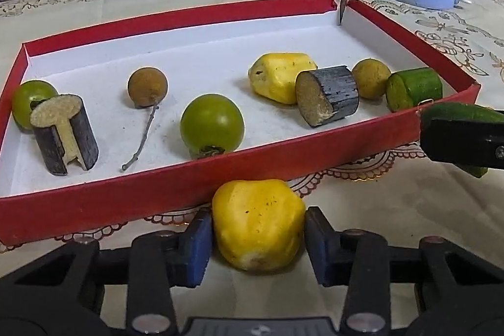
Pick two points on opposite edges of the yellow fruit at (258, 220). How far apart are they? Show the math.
True size ~ 3.9 cm
Endpoints: (257, 180), (261, 273)
Size in pixels = sqrt((261 - 257)**2 + (273 - 180)**2) = 93 px
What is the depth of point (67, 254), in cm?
8.5
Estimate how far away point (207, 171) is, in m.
0.163
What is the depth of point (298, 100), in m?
0.239
